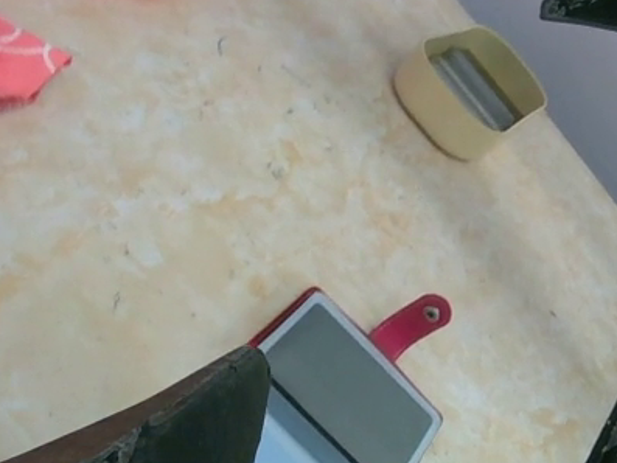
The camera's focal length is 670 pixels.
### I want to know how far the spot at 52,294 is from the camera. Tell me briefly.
Estimated at 29.3 cm.

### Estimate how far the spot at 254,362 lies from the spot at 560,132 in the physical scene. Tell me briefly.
67.8 cm or so.

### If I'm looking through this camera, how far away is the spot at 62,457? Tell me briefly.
9.2 cm, roughly.

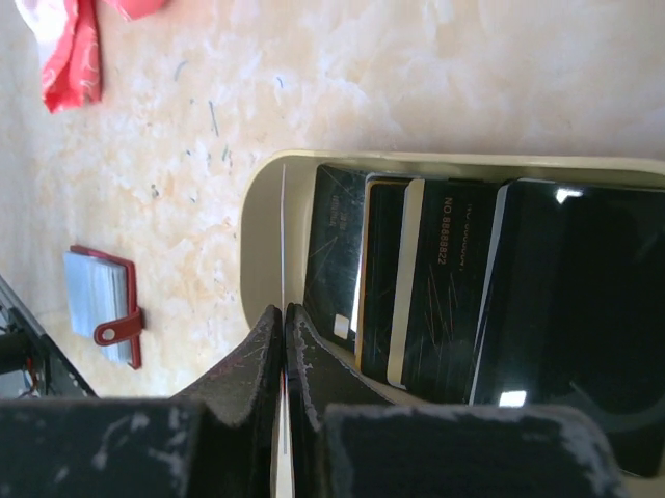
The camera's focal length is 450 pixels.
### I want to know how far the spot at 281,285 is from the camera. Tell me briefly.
Estimated at 22.9 cm.

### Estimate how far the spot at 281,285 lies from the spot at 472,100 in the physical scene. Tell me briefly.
12.2 cm or so.

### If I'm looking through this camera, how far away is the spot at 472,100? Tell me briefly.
18.0 cm, roughly.

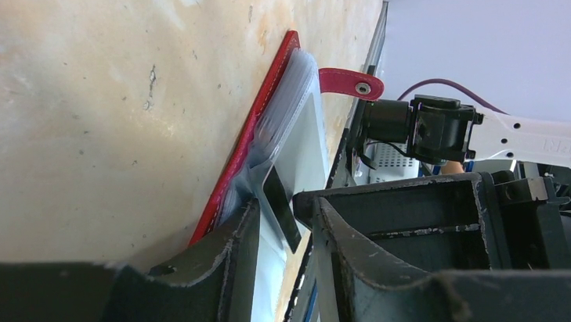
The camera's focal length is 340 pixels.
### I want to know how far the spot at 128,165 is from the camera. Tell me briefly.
Estimated at 8.1 cm.

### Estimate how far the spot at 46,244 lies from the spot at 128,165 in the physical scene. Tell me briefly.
2.4 cm or so.

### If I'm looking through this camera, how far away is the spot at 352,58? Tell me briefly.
37.8 cm, roughly.

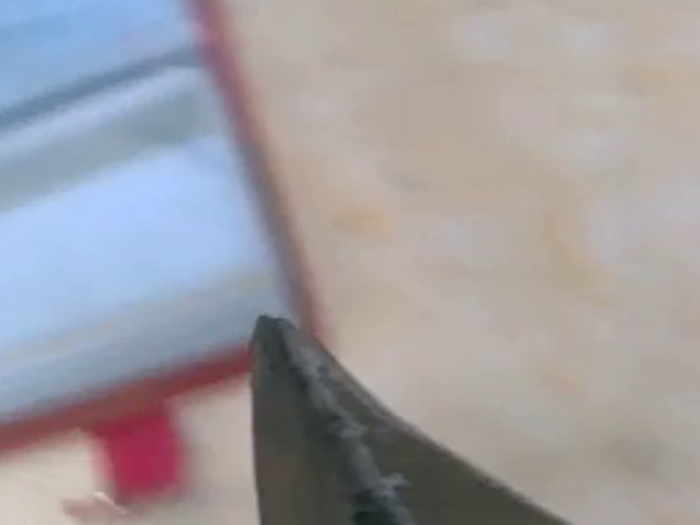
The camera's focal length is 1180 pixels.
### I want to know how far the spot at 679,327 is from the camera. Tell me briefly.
Estimated at 30.3 cm.

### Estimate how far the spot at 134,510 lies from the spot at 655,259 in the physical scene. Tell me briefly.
14.2 cm or so.

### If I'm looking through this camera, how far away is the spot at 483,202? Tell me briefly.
30.3 cm, roughly.

